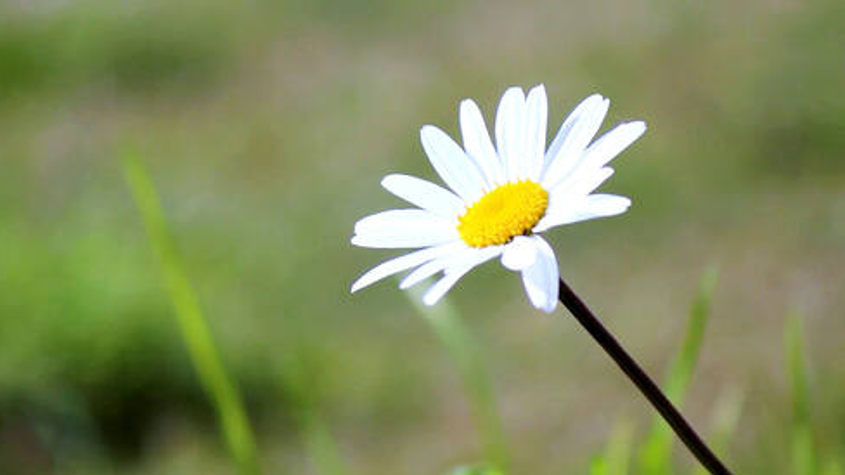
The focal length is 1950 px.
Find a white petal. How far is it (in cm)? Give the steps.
Location: (404, 264)
Edges: (352, 285), (461, 243)
Apparent size = sqrt((461 - 352)^2 + (285 - 243)^2) = 117 px
Actual size: about 1.6 cm
Depth = focal length * actual size / apparent size = 1950 * 1.6 / 117 = 26.7 cm
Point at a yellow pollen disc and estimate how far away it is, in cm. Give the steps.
Location: (503, 214)
Edges: (459, 234), (546, 193)
Apparent size = sqrt((546 - 459)^2 + (234 - 193)^2) = 96 px
Actual size: about 1.3 cm
Depth = focal length * actual size / apparent size = 1950 * 1.3 / 96 = 26.4 cm
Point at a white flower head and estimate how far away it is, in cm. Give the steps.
Location: (497, 196)
Edges: (352, 286), (643, 123)
Apparent size = sqrt((643 - 352)^2 + (286 - 123)^2) = 334 px
Actual size: about 4.7 cm
Depth = focal length * actual size / apparent size = 1950 * 4.7 / 334 = 27.4 cm
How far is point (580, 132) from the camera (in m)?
0.270
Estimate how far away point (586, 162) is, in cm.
26.5
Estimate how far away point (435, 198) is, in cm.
28.7
